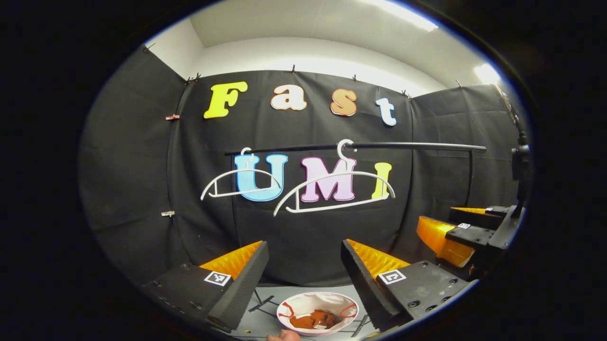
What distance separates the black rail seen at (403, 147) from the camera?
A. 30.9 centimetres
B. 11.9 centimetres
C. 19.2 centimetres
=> A. 30.9 centimetres
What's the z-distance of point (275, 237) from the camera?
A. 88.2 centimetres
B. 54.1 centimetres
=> A. 88.2 centimetres
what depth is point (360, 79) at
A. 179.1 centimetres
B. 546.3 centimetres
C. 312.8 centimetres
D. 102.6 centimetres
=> D. 102.6 centimetres
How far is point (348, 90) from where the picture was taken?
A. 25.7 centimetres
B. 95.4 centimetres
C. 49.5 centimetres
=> B. 95.4 centimetres
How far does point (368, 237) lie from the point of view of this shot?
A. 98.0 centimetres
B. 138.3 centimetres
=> A. 98.0 centimetres
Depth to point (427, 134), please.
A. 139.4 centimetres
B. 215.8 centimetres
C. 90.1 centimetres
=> C. 90.1 centimetres
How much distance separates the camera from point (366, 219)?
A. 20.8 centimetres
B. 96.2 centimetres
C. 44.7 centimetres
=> B. 96.2 centimetres
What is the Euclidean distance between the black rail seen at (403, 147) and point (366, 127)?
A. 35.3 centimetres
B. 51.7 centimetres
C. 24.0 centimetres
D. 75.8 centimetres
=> D. 75.8 centimetres
